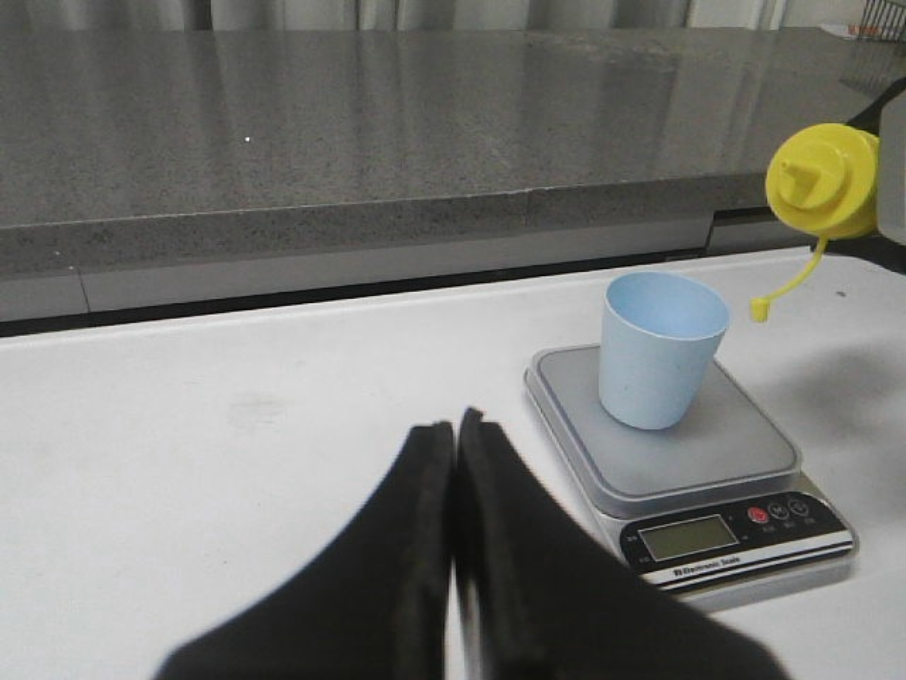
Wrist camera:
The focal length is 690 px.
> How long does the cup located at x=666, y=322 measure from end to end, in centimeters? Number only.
10.0
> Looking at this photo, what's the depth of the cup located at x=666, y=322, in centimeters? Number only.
45.6
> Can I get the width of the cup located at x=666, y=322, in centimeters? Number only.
6.4
